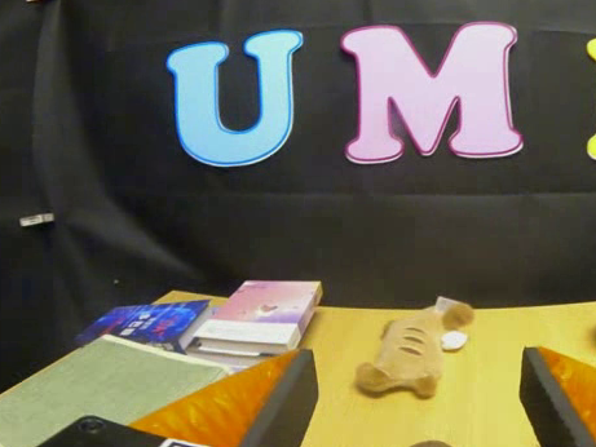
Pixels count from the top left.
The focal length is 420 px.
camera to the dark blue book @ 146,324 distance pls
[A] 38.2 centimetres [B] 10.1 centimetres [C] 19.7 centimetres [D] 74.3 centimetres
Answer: D
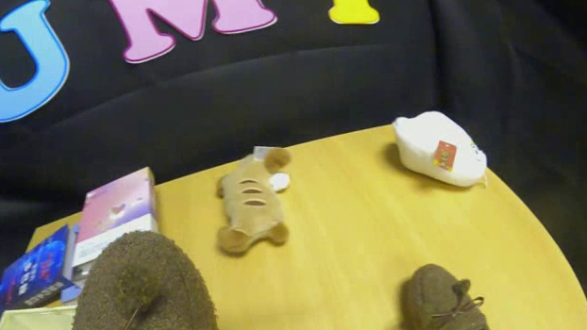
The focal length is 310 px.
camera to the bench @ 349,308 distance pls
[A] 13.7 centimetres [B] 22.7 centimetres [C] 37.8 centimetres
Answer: C
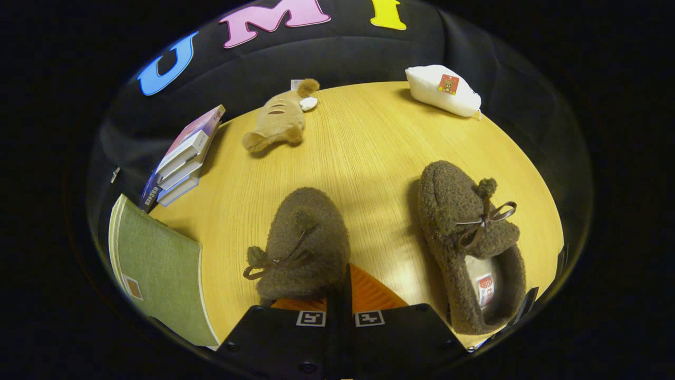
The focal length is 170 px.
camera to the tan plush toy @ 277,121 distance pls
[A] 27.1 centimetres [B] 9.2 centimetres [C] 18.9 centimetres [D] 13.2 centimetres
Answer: A
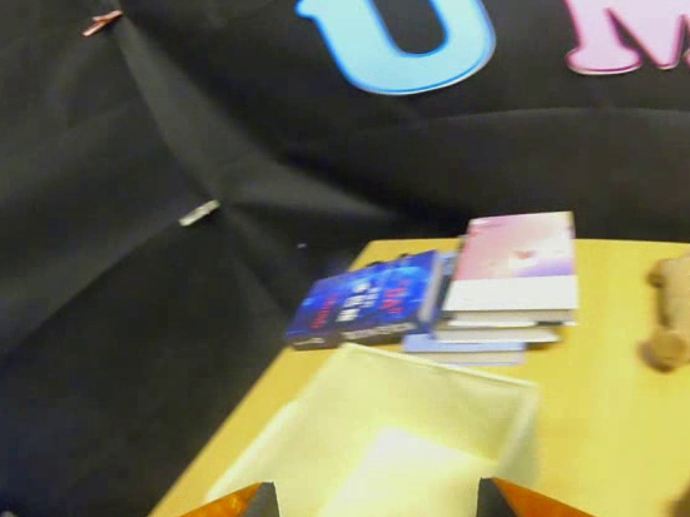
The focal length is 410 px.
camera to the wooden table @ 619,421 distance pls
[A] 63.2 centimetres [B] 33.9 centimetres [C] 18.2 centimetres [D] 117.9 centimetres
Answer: B
